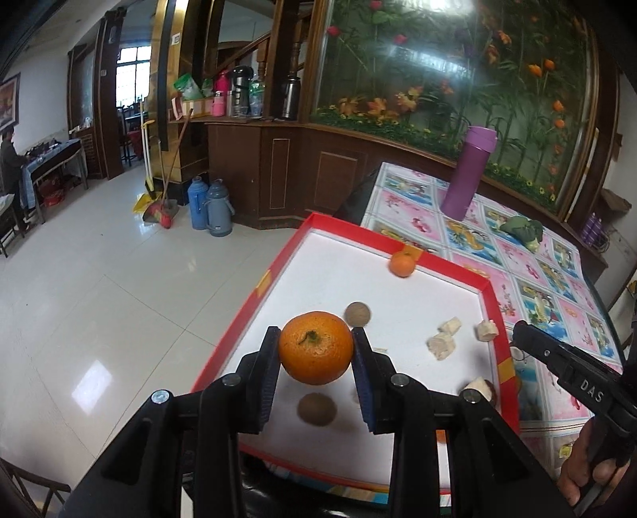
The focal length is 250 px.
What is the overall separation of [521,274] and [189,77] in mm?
2013

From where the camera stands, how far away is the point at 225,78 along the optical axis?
129.1 centimetres

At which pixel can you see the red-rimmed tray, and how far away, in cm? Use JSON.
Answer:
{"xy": [444, 263], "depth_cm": 29.0}

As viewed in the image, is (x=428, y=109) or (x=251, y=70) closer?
(x=428, y=109)

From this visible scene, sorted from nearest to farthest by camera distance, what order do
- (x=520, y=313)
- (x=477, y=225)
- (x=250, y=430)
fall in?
(x=250, y=430) → (x=520, y=313) → (x=477, y=225)

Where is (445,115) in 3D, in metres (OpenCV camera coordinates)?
(0.738, -0.879, 1.051)

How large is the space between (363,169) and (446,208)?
0.97 m

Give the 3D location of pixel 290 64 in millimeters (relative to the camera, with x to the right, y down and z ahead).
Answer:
(-169, -1337, 1179)

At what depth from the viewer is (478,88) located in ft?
2.82

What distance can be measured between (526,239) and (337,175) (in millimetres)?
1160

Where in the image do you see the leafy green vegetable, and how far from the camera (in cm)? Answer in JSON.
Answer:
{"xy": [522, 230], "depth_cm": 46.1}

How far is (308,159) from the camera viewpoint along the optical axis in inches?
55.67

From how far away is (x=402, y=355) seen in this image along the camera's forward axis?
0.20 metres

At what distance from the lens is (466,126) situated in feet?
3.42

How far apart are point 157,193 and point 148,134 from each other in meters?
0.54

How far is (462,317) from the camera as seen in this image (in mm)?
256

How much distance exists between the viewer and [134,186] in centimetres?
211.0

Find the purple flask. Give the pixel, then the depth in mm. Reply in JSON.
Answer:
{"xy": [469, 173], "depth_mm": 415}

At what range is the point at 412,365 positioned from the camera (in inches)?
7.79

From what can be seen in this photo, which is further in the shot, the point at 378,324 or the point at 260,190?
the point at 260,190

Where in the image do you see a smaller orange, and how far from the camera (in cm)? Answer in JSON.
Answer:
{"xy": [403, 263], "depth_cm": 27.4}
